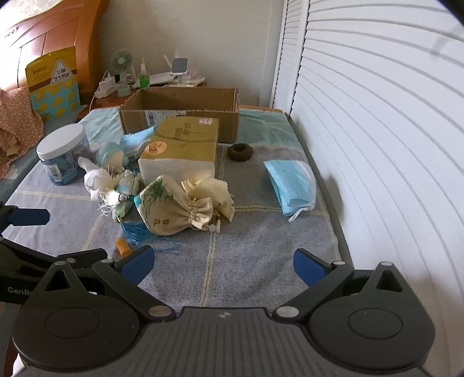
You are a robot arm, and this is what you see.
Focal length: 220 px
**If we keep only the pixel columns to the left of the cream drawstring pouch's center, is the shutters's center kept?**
No.

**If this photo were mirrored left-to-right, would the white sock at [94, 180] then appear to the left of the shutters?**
No.

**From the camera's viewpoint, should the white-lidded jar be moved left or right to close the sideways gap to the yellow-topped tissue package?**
Right.

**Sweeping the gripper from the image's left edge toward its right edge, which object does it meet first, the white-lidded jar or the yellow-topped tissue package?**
The white-lidded jar.

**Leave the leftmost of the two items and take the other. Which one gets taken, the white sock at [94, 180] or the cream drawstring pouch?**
The cream drawstring pouch.

